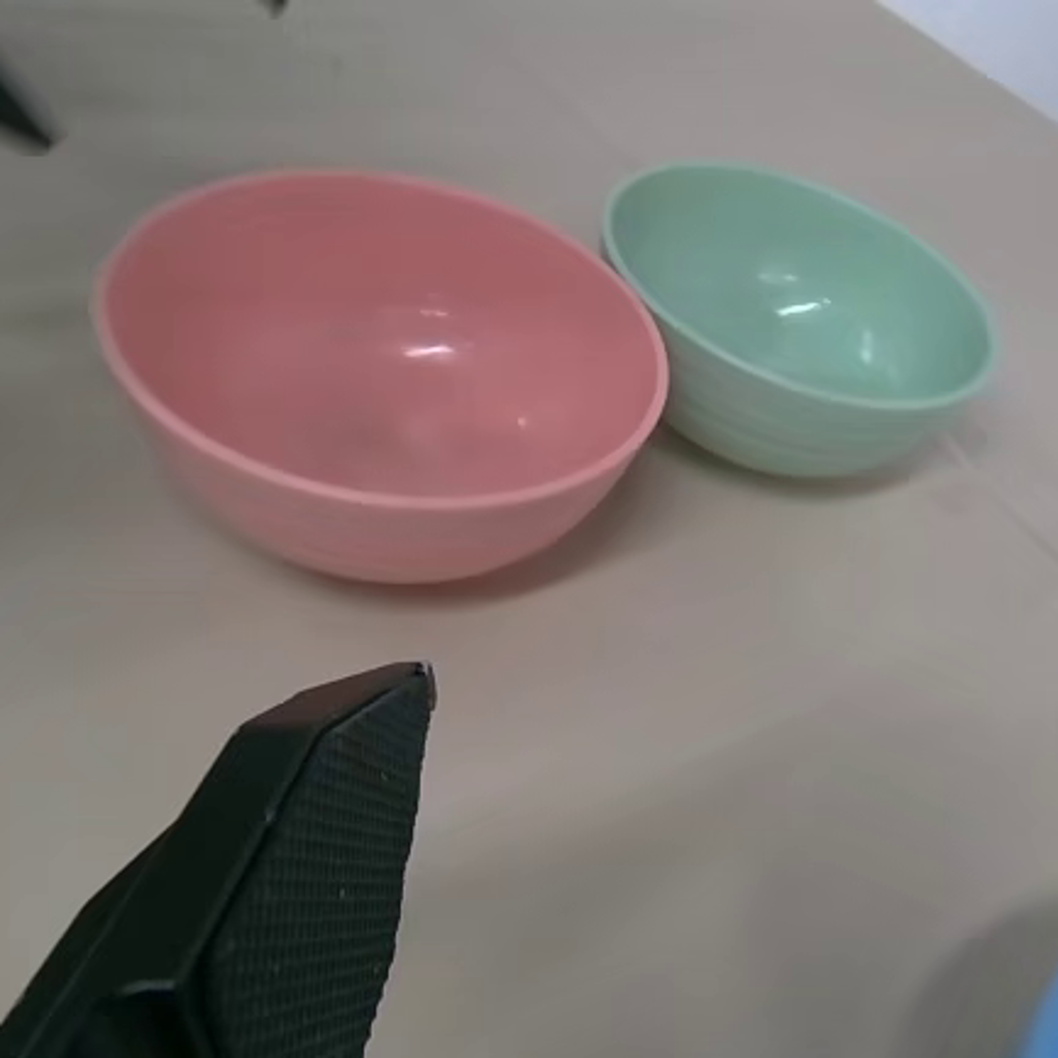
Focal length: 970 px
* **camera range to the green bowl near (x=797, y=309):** 37.8cm.
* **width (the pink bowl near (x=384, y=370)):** 12.8cm.
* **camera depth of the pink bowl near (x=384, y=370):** 29.6cm.
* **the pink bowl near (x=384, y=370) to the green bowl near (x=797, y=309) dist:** 16.7cm.
